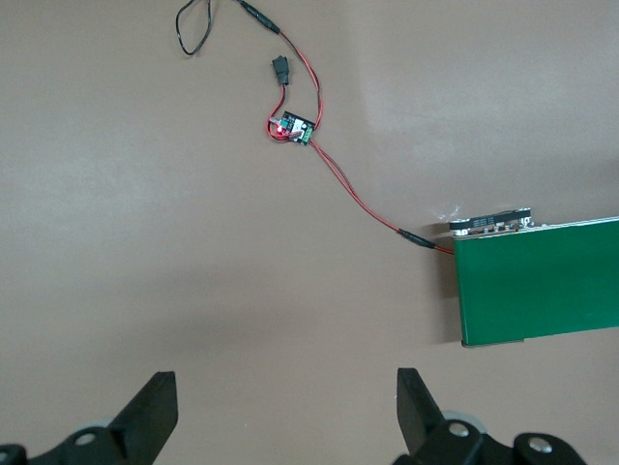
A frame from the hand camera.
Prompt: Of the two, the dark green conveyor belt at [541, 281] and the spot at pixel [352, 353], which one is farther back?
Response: The spot at pixel [352, 353]

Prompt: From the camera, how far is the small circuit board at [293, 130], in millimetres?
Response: 545mm

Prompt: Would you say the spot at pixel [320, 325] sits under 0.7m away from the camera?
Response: Yes

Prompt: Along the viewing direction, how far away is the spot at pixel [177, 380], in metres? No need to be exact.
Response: 0.61m

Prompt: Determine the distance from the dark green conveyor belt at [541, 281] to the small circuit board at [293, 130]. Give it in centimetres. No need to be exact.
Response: 40cm

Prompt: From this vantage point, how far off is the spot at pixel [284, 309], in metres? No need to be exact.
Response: 0.59m

